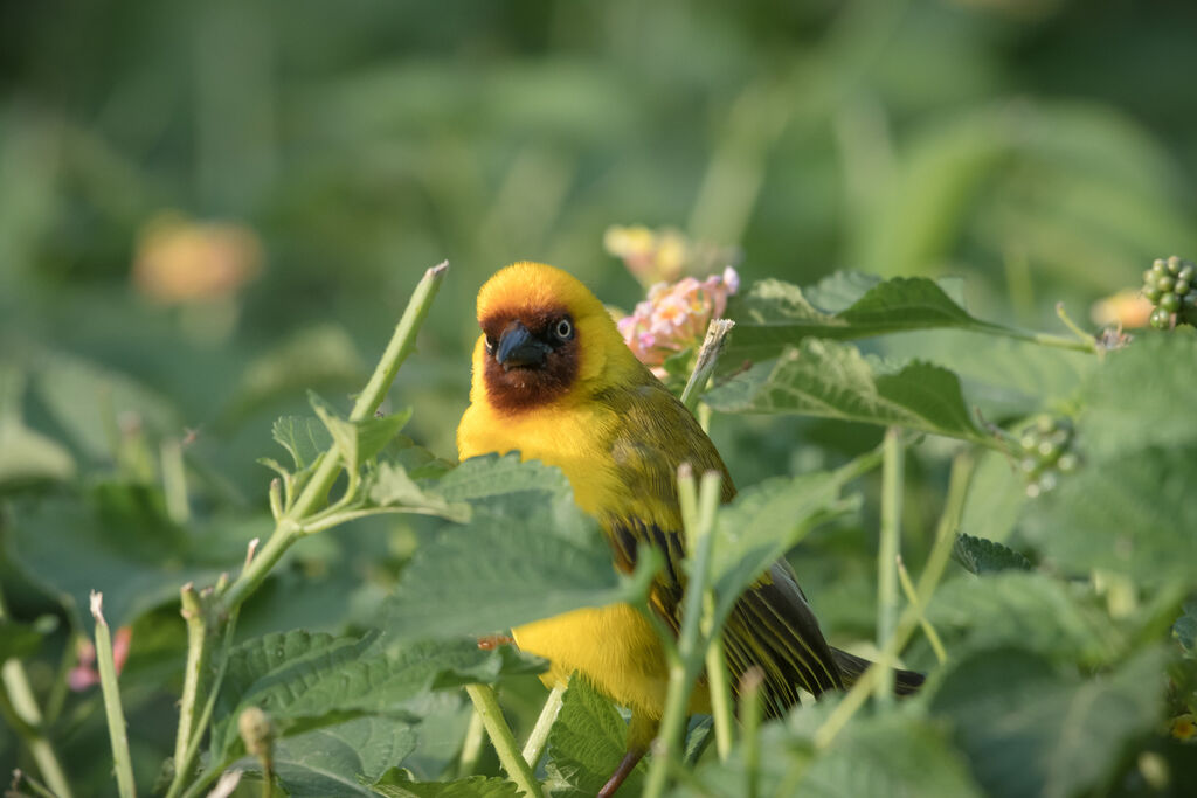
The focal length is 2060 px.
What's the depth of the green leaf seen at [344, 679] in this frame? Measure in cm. Estimated at 36.8 cm.
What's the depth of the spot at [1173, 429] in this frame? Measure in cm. Maybe 33.5 cm.
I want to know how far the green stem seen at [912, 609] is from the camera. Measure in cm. The depth is 32.4 cm.
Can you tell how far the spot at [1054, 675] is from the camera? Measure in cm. The camera is 32.2 cm from the spot at [1054, 675].
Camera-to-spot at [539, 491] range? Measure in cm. About 36.2 cm from the camera.
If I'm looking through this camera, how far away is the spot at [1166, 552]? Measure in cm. Looks like 32.1 cm.
